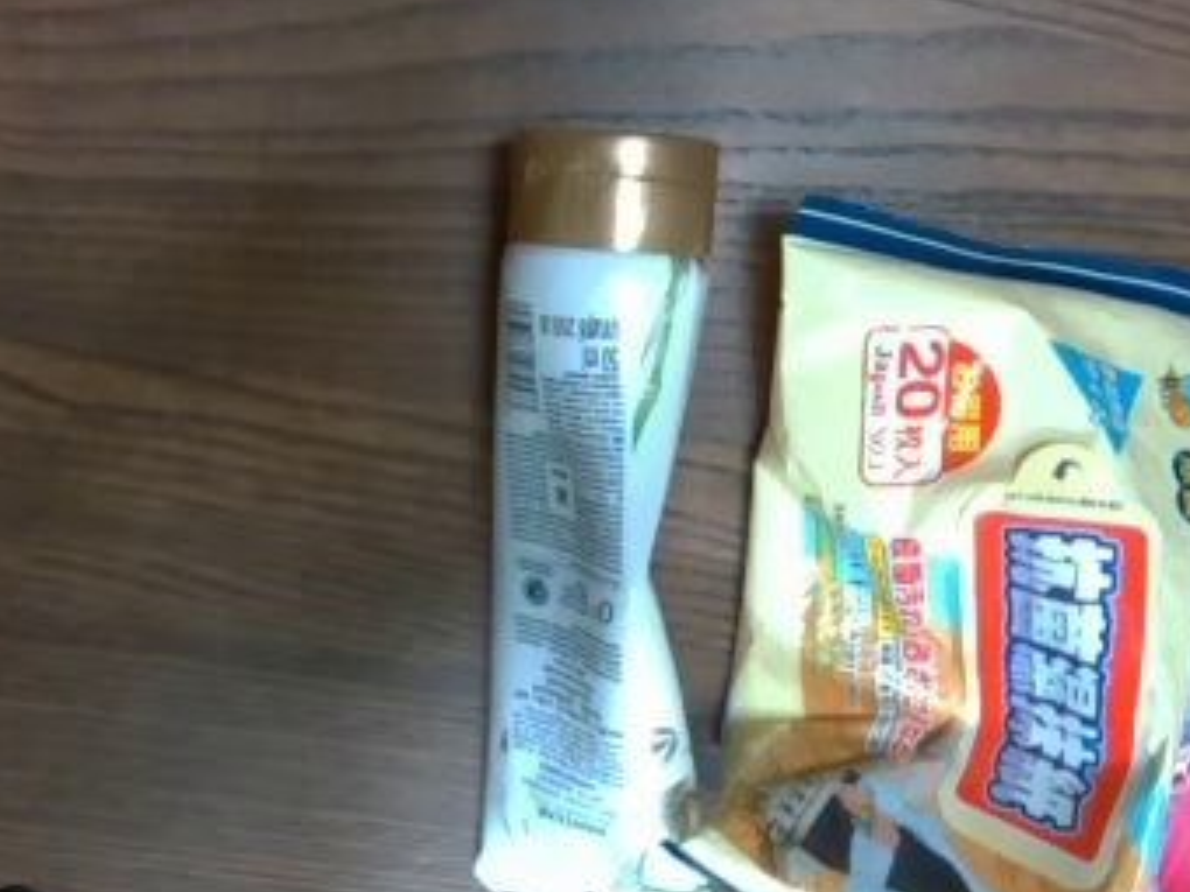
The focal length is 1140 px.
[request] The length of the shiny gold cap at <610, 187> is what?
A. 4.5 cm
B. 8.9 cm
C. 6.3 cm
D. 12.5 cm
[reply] A
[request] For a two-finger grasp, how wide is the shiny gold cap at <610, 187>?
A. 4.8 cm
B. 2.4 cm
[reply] B
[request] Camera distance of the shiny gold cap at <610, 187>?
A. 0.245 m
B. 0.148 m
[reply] A
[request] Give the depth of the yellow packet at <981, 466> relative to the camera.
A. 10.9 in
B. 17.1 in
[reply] A
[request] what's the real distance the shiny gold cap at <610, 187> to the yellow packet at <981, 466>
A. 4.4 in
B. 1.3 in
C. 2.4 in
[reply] A
